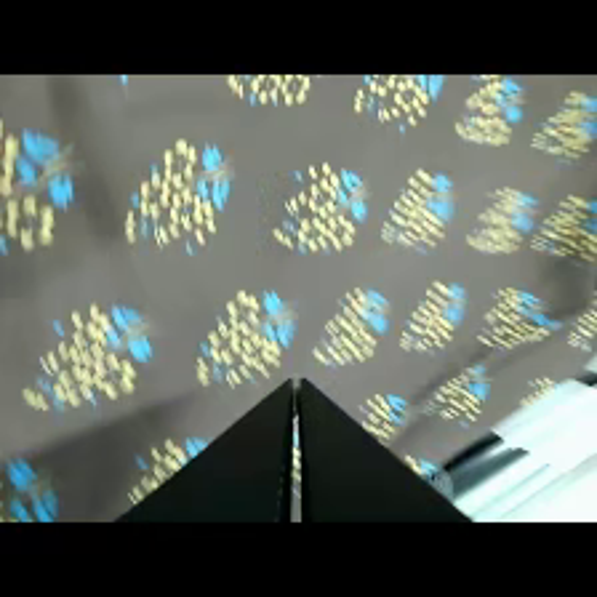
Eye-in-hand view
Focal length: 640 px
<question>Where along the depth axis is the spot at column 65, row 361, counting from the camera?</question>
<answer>Roughly 7.7 in from the viewpoint.</answer>
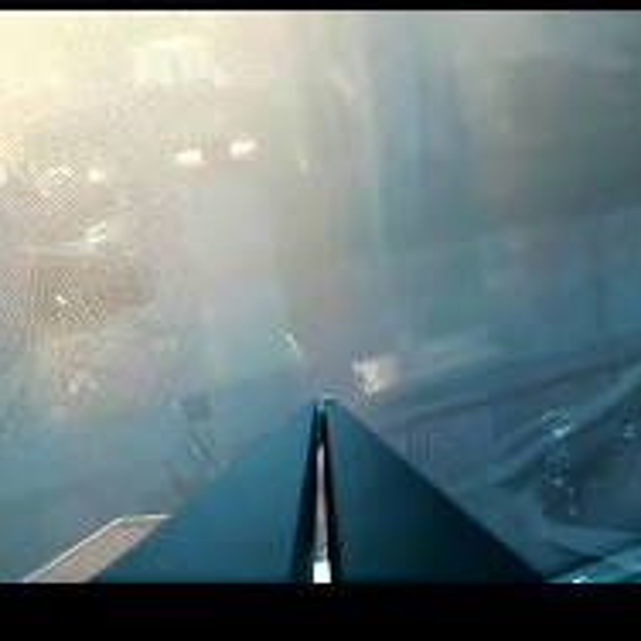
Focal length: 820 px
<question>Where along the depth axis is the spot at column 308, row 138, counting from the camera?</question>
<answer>Roughly 11.9 in from the viewpoint.</answer>
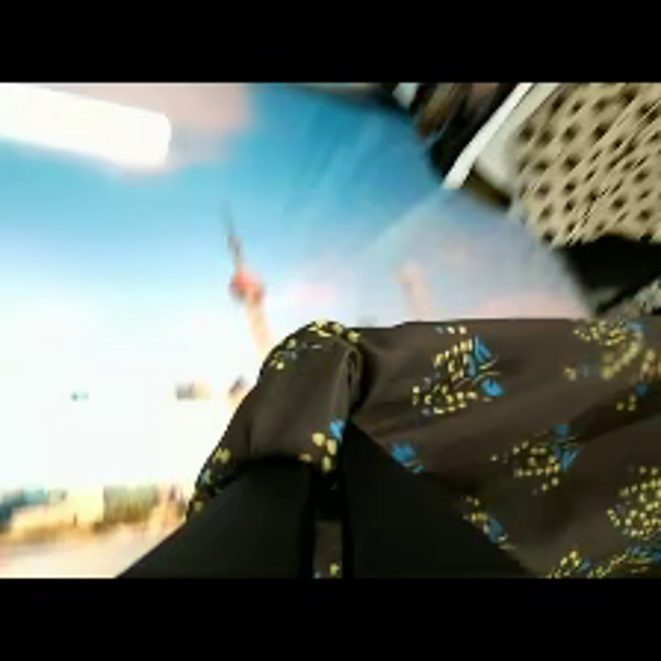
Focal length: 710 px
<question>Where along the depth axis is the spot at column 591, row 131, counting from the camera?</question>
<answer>Roughly 45.7 in from the viewpoint.</answer>
